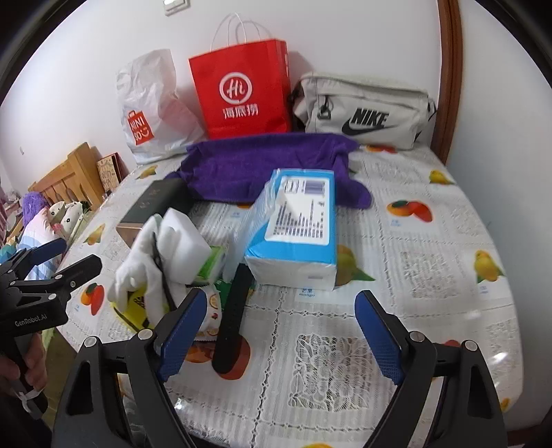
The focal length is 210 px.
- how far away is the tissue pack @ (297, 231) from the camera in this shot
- 21.6 cm
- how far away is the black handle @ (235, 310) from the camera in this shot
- 21.4 cm
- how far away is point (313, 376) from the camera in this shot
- 16.9 cm
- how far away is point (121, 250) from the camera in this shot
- 30.4 cm
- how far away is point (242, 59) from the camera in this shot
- 36.7 cm
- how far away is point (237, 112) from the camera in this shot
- 47.7 cm
